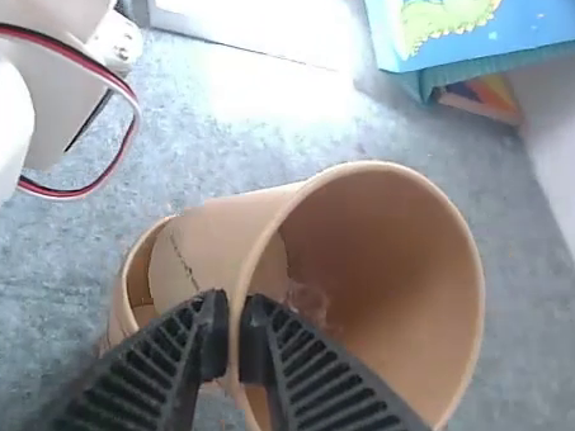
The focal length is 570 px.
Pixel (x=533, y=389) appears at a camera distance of 44.6 centimetres.
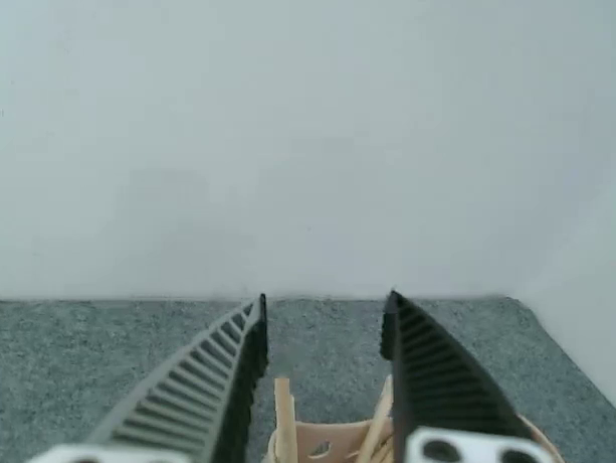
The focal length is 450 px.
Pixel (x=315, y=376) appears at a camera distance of 45.7 centimetres.
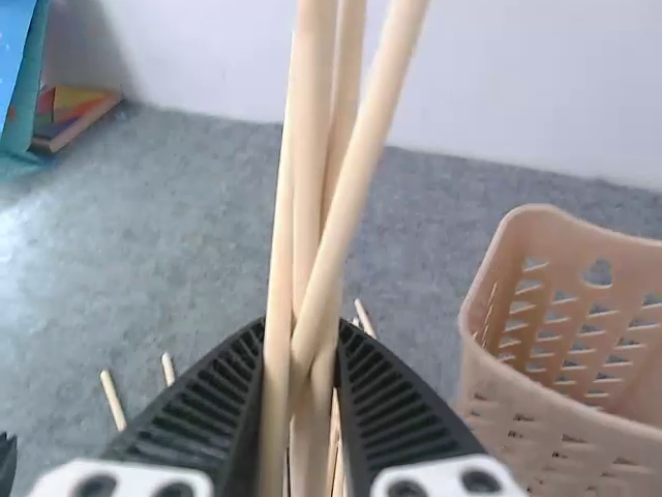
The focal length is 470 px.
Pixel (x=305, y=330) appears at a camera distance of 10.7 centimetres.
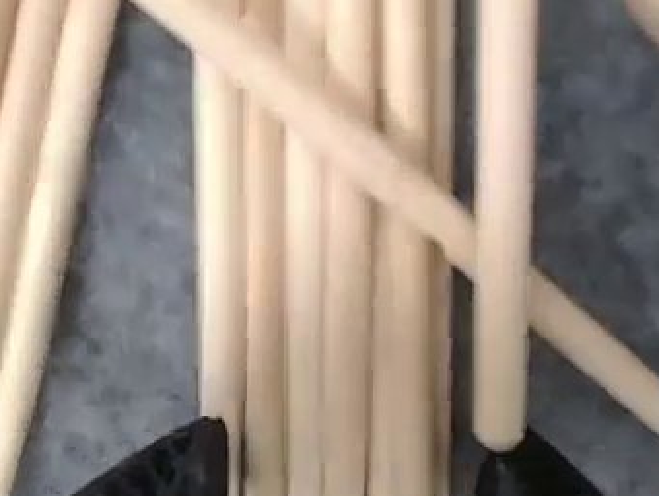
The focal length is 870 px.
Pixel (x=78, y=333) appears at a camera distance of 11.8 centimetres.
